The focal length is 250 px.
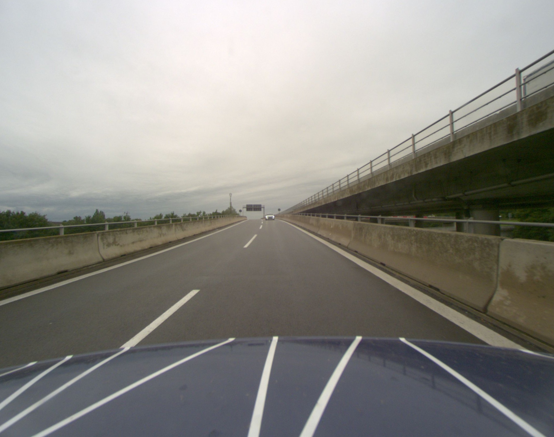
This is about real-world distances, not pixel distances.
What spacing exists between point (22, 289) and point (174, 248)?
22.3ft

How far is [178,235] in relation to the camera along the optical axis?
14688 mm

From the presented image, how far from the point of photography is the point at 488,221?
459 inches

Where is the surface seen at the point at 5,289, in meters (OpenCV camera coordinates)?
(-5.91, 1.54, 5.38)

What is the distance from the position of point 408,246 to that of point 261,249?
6622 mm

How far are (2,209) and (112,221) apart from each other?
24153mm

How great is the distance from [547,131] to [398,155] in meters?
6.86

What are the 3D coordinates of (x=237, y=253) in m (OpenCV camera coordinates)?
(-1.59, 1.44, 10.10)

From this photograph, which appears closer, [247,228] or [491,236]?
[491,236]

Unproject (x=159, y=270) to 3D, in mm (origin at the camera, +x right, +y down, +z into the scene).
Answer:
(-3596, 1592, 7592)

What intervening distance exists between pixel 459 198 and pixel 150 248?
45.4ft

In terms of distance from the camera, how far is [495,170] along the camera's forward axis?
9.52 metres

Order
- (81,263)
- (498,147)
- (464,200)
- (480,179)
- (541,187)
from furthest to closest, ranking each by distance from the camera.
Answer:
(464,200) > (480,179) > (541,187) > (81,263) > (498,147)

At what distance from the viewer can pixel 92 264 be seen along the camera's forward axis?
7.79 meters

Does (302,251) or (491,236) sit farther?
(491,236)

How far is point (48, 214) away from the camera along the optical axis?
6720 cm

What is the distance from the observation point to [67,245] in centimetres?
706

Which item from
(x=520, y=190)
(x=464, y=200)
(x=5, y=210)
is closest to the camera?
(x=520, y=190)

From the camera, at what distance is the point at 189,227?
16532mm

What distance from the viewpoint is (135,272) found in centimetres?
735

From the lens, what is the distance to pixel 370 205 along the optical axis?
2369 cm

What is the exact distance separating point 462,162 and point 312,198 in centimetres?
2744

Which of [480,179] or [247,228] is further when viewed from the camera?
[247,228]
